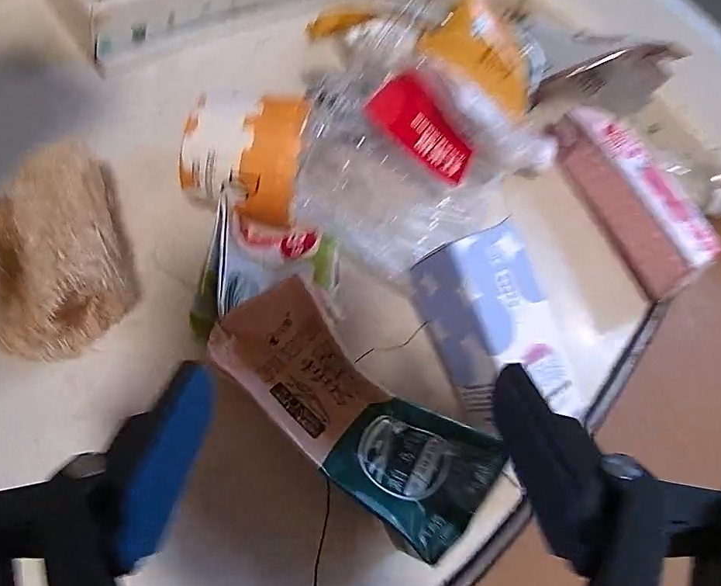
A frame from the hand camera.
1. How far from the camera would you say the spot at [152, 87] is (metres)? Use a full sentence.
Relative to the camera, the spot at [152, 87] sits at a depth of 0.26 metres.
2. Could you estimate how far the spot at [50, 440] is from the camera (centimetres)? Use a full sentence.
Relative to the camera, the spot at [50, 440] sits at a depth of 16 centimetres.
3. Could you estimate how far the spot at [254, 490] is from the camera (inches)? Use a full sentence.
The spot at [254, 490] appears at a camera distance of 7 inches.
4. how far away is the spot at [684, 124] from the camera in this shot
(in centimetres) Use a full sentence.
The camera is separated from the spot at [684, 124] by 35 centimetres.
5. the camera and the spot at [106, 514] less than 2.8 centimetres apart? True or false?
false
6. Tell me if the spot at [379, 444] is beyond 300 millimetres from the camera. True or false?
false
